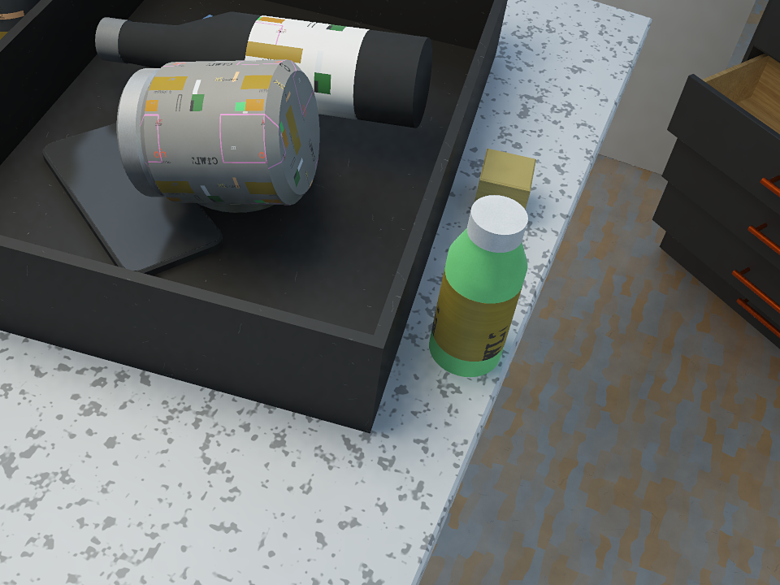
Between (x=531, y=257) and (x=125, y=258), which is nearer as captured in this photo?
(x=125, y=258)

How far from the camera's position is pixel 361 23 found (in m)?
0.794

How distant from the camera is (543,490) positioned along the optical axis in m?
1.601

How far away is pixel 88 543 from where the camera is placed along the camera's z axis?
46.2 cm

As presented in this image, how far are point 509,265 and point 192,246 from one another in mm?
209

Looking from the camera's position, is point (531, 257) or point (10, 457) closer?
point (10, 457)

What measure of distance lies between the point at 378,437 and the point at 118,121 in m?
0.230

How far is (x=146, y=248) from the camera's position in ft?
1.914

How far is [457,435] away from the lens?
1.729 feet

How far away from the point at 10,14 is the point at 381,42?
0.855ft

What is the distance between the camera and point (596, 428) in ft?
5.576

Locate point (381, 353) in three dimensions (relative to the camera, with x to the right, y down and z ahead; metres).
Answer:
(-0.004, 0.030, 0.469)

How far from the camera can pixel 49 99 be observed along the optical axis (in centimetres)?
67.3

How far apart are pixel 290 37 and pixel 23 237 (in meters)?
0.213

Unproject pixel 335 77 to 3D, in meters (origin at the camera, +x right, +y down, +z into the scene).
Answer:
(-0.035, -0.140, 0.612)

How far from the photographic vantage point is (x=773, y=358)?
1858mm

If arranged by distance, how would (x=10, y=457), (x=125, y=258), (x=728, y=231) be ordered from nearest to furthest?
1. (x=10, y=457)
2. (x=125, y=258)
3. (x=728, y=231)
